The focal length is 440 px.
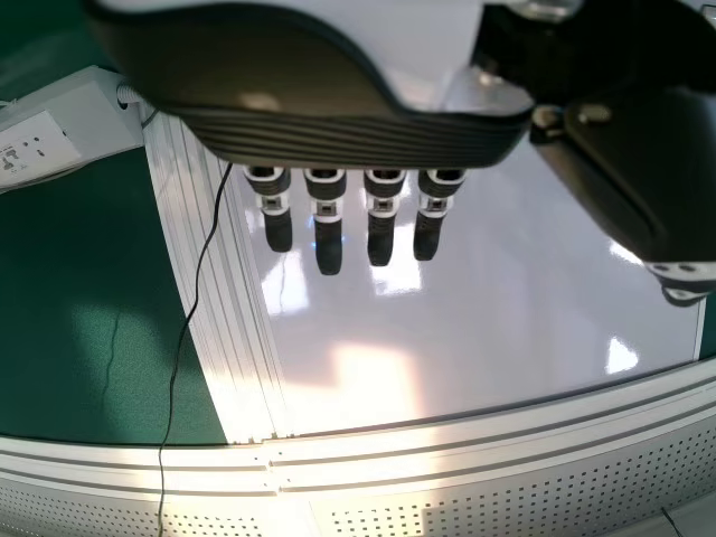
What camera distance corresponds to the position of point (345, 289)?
437 millimetres

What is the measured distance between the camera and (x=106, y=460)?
0.512m

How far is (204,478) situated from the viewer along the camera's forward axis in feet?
1.670

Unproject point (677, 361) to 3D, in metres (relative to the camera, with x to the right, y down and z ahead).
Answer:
(0.387, 0.133, 0.459)

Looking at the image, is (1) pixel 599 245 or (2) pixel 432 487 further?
(2) pixel 432 487

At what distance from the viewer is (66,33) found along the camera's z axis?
334mm

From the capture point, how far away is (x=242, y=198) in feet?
1.353

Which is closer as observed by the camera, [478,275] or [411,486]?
[478,275]

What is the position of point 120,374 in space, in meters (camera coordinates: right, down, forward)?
(-0.305, 0.145, 0.474)

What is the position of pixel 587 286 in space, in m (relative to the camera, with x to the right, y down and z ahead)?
(0.231, 0.032, 0.431)

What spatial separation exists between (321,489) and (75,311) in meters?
0.375

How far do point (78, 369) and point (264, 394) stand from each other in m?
0.254

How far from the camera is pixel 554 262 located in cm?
42.3

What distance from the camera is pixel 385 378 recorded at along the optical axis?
46.5 cm

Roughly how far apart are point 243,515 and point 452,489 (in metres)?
0.288

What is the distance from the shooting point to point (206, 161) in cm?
40.3

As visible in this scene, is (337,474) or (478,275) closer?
(478,275)

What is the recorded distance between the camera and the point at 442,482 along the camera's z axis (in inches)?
19.67

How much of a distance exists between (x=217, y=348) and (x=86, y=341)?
0.588 ft

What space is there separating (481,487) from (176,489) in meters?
0.412

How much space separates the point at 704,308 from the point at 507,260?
284mm
